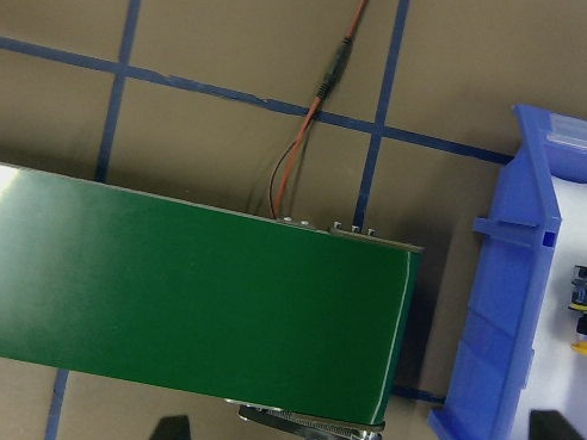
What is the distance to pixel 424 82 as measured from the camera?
51.2 centimetres

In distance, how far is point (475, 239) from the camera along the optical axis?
523 mm

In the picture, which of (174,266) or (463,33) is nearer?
(174,266)

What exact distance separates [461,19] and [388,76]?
3.38 inches

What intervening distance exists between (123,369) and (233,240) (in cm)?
13.5

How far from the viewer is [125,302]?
17.50 inches

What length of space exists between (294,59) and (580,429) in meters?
0.44

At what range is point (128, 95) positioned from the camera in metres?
0.50

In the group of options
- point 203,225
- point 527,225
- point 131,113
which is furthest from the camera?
point 131,113

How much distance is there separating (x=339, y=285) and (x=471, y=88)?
22.8 cm

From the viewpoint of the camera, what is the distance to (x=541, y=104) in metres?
0.52

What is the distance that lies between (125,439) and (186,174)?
255 mm

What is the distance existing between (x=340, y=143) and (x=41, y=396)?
1.188 ft

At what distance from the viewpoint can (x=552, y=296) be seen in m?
0.50

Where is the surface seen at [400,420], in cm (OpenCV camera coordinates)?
(10.3, 19.4, 53.2)

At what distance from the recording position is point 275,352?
0.45 m

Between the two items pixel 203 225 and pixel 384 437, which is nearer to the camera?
pixel 203 225

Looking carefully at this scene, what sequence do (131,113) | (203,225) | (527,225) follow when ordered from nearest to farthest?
(527,225)
(203,225)
(131,113)

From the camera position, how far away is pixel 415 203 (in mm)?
519

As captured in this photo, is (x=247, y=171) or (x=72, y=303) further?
(x=247, y=171)

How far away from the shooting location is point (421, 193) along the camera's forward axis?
51.8 centimetres

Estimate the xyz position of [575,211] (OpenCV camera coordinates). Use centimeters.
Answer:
(25.6, -0.8, 49.5)

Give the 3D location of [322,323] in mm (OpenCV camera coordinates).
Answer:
(24, 85, 451)
